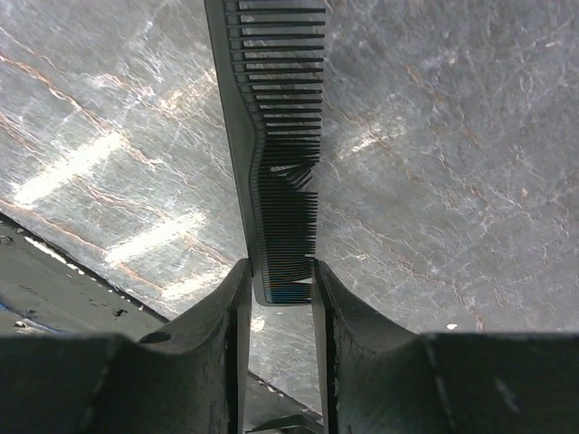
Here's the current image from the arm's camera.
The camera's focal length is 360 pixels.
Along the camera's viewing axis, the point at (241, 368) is 10.3 cm out.
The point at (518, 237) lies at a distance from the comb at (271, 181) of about 12.4 cm.
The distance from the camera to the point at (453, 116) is 11.9 cm.
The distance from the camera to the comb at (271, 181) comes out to 11.5 cm.
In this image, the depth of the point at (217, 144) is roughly 12.6 cm.
